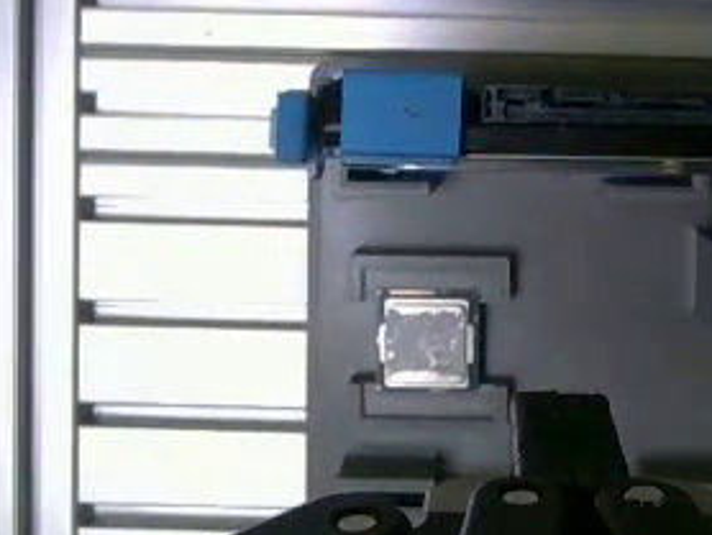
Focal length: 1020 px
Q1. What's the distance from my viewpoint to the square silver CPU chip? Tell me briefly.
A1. Its depth is about 14.2 inches.

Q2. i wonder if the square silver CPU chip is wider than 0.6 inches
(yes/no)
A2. Yes

